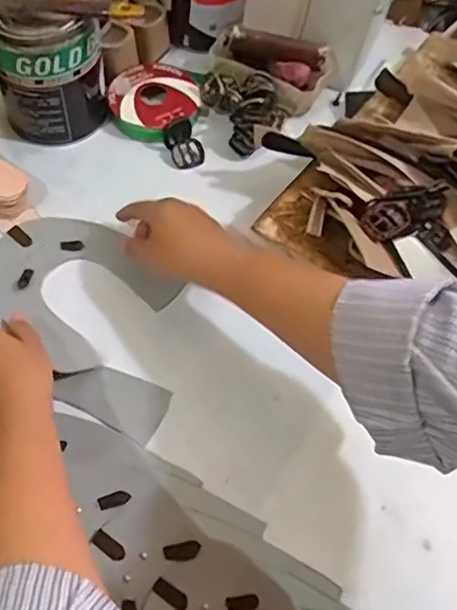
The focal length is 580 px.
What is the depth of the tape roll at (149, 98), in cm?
62.1
